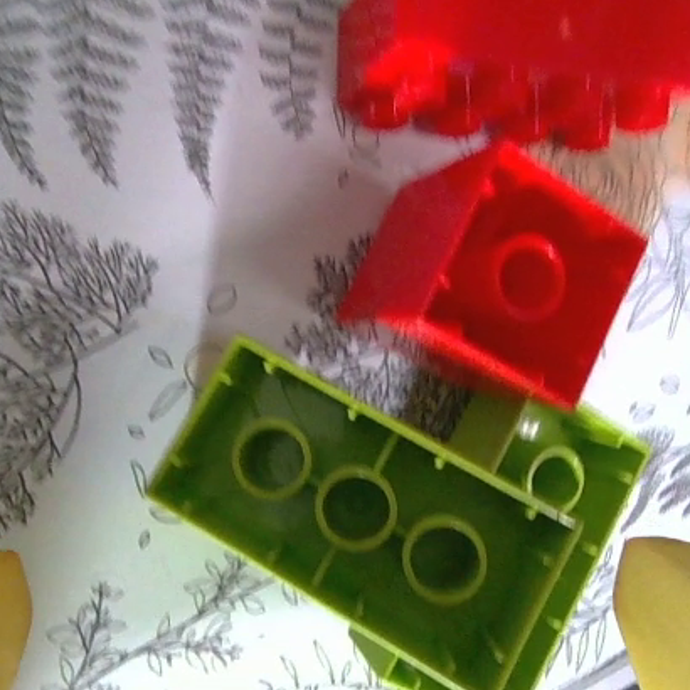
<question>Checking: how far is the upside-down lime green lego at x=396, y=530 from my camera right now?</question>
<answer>10.9cm.</answer>
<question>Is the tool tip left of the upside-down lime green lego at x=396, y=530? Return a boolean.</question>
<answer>True</answer>
